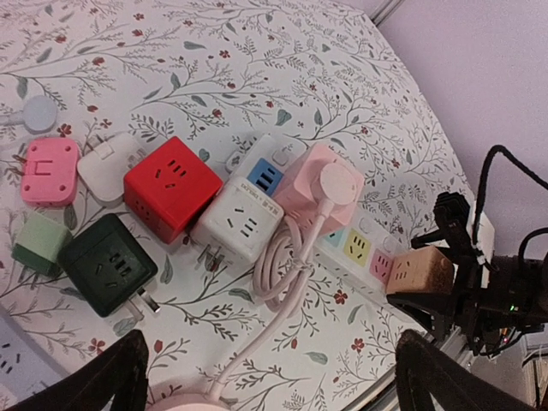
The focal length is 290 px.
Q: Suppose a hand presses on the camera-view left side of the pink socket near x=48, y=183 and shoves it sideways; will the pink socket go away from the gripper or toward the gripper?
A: toward the gripper
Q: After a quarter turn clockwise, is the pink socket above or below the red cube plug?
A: above
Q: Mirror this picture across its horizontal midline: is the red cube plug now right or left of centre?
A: left
